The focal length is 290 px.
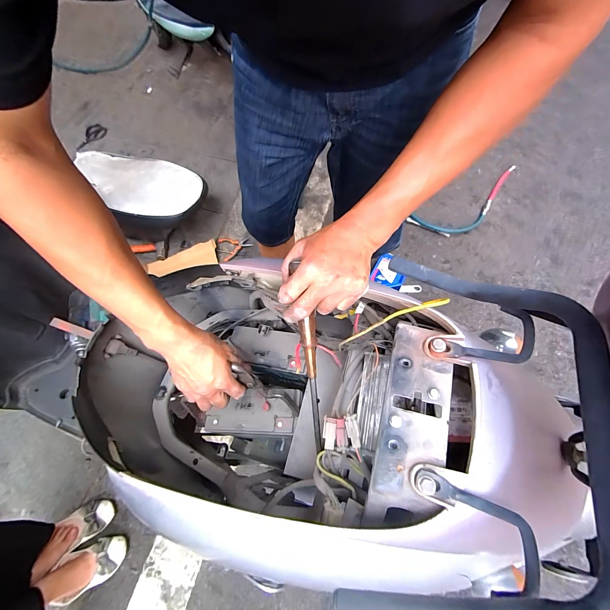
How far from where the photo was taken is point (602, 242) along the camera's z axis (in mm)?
1137

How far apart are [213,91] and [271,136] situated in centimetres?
148.2

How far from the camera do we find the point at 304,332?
0.370m

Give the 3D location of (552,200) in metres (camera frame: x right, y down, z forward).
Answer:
(1.082, -0.455, 1.257)

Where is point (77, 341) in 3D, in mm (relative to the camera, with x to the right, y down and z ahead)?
(-577, 93, 732)

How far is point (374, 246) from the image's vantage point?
355 millimetres

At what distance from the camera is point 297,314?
1.087 ft

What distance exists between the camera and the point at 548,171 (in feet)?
4.490

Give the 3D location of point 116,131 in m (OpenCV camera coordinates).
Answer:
(-0.955, -0.878, 1.462)

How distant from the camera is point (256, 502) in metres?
0.383

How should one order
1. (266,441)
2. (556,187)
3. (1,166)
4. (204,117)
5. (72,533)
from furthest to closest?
(204,117) → (556,187) → (72,533) → (266,441) → (1,166)

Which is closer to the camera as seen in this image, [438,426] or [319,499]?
[438,426]

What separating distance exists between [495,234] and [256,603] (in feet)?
4.868

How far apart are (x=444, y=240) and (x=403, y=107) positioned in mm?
876

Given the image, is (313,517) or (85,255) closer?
(85,255)

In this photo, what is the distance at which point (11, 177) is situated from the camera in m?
0.236

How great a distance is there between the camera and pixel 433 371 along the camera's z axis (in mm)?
287

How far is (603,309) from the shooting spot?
23.2 cm

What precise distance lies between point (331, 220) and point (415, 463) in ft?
3.818

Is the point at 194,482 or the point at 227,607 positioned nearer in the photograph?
the point at 194,482

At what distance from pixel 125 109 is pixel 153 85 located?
23.7cm

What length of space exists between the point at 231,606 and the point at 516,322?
1.204 m

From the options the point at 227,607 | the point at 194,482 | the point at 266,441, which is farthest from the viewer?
the point at 227,607
